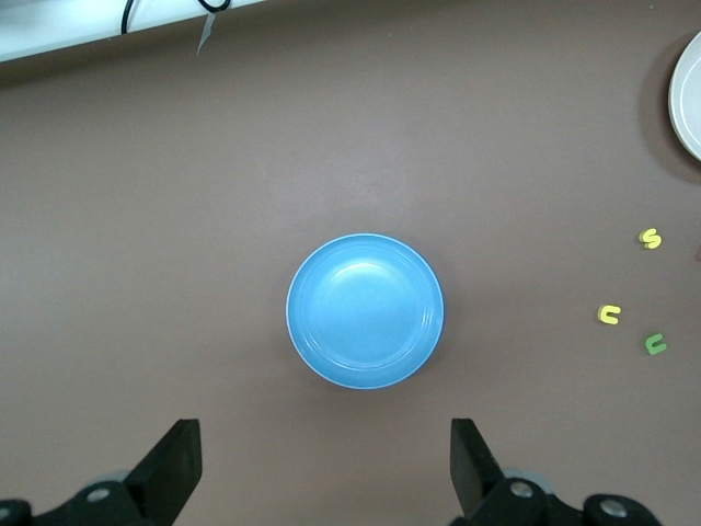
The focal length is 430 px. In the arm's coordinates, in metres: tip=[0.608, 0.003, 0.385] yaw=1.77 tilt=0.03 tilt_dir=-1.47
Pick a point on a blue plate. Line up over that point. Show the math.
Blue plate: at (366, 309)
Where the gripper would land: (355, 290)
Offset right in the image ~ 0.013 m
Offset up in the image ~ -0.025 m
Image right, in the arm's axes = (cos(yaw), sin(yaw)) = (cos(1.77), sin(1.77)) = (-0.198, 0.980)
Image up, in the arm's axes = (-sin(yaw), cos(yaw)) = (-0.980, -0.198)
Move = offset right * image right + offset up * image up = 0.013 * (-0.198, 0.980) + (-0.025) * (-0.980, -0.198) = (0.022, 0.018) m
Goal = tip + move = (0.608, 0.003) + (0.022, 0.018) = (0.630, 0.021) m
Length of the move = sqrt(0.022**2 + 0.018**2) = 0.028 m
Already lined up (within 0.02 m)? 0.028 >= 0.02, so no
